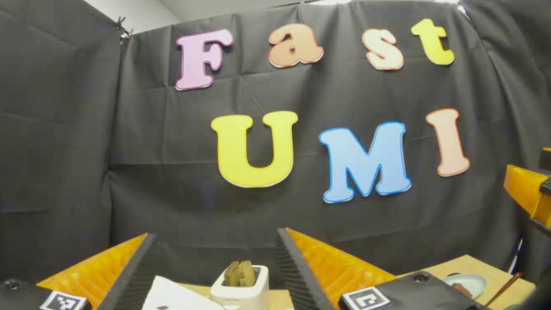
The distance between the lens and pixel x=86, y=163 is 93.3 cm.
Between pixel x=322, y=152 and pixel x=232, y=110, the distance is 42.2 cm.
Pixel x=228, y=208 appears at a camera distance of 101.4 cm.
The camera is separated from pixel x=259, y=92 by 106.9 cm.
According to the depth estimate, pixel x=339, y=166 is 99.9 cm from the camera.
